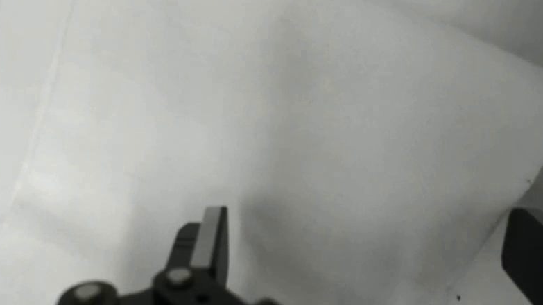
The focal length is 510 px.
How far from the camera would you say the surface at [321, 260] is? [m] 0.165
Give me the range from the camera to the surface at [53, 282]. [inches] 6.8
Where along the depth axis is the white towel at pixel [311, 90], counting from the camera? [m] 0.157
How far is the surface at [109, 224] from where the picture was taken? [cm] 17.3
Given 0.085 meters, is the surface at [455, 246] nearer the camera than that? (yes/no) No.
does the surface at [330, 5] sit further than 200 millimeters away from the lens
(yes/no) No.
